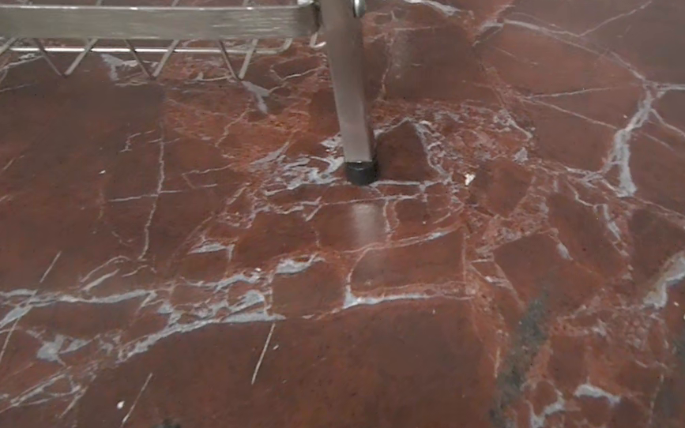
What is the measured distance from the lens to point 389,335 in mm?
201

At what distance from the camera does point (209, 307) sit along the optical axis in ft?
0.718

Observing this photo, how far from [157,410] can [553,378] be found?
0.132 metres

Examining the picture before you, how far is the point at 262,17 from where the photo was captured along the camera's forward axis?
185 mm

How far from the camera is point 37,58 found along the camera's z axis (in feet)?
1.091

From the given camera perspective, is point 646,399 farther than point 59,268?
No

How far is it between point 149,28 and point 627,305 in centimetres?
19.7

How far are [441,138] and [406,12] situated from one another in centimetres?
11.0

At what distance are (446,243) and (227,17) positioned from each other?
115 mm

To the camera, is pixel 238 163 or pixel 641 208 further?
pixel 238 163

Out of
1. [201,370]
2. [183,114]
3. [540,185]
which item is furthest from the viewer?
[183,114]

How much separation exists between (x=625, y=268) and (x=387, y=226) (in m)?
0.099

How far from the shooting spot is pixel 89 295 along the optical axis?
0.755 feet

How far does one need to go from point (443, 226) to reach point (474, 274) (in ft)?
0.083

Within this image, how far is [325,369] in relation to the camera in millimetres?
198

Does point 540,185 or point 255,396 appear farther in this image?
point 540,185

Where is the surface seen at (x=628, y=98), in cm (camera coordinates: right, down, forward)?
(15.2, -5.7, 25.7)

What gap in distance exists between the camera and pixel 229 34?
0.191 metres

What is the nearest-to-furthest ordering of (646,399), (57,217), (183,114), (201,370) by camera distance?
(646,399) < (201,370) < (57,217) < (183,114)

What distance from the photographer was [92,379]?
0.209 m

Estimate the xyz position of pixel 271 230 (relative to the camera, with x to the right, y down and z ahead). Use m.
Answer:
(-0.028, 0.005, 0.237)

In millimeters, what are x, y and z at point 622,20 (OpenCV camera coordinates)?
(174, -112, 297)

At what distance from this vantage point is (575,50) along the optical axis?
0.286m
